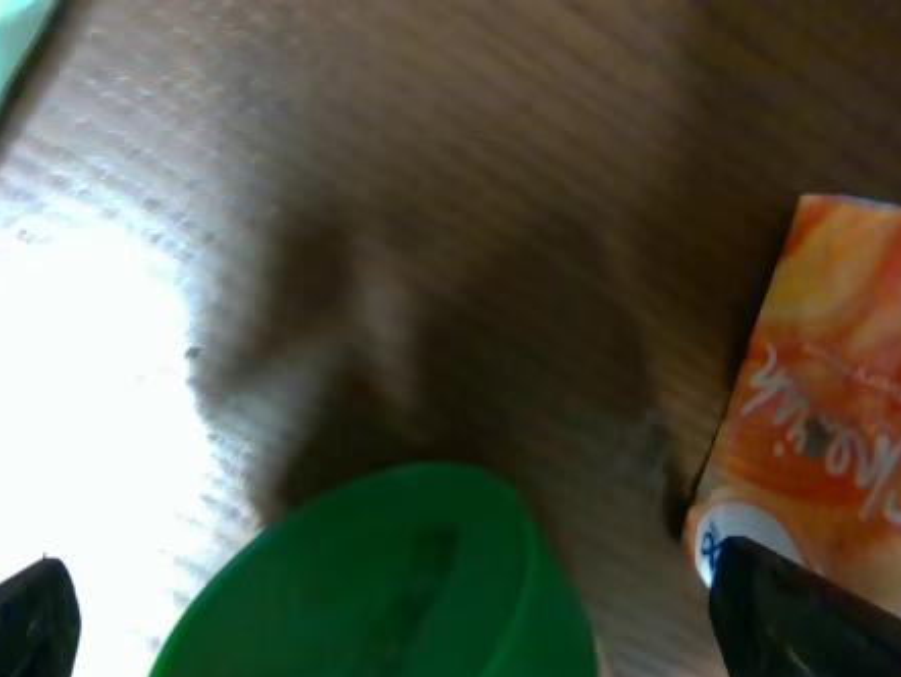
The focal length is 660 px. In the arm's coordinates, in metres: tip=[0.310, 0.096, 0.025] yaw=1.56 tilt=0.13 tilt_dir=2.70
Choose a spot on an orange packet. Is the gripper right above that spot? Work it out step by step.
Orange packet: pixel (871, 472)
Going straight down, the gripper lands at: (371, 521)
Gap right in the image ≈ 0.066 m
Gap up in the image ≈ 0.022 m
Image right, in the arm's axes = (cos(yaw), sin(yaw)) = (cos(1.56), sin(1.56)) = (0.011, 1.000)
Image up, in the arm's axes = (-sin(yaw), cos(yaw)) = (-1.000, 0.011)
Move = gap right × image right + gap up × image up = 0.066 × (0.011, 1.000) + 0.022 × (-1.000, 0.011) = (-0.021, 0.066) m
New position = tip + move = (0.310, 0.096) + (-0.021, 0.066) = (0.289, 0.162) m
Length of the move = √((-0.021)² + 0.066²) = 0.069 m
Lined up (within 0.02 m)? 0.069 ≥ 0.02, so no
